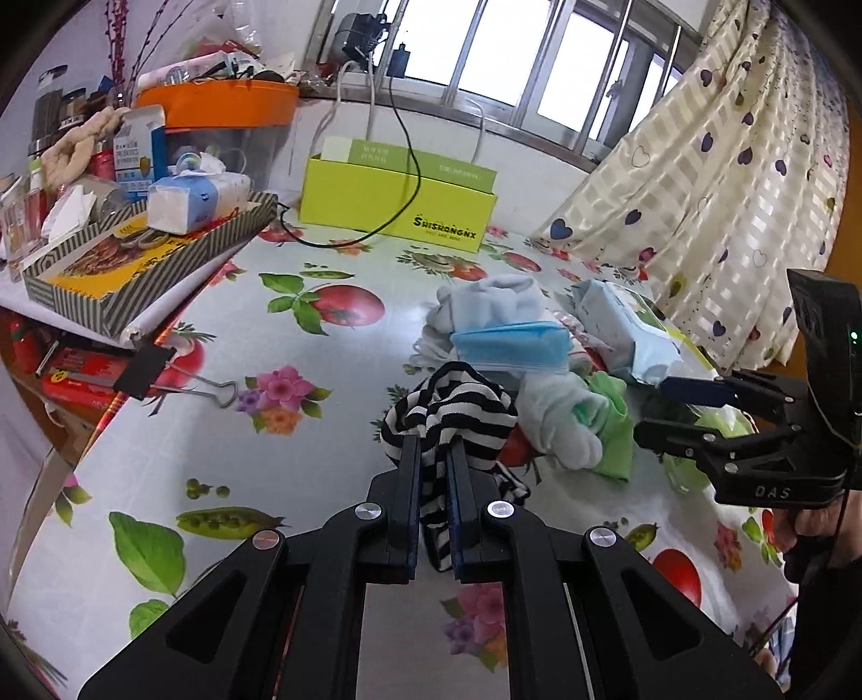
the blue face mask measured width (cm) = 3.3
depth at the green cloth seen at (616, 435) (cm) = 22.8
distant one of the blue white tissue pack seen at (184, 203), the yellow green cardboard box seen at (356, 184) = yellow green cardboard box
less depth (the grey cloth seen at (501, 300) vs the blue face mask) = blue face mask
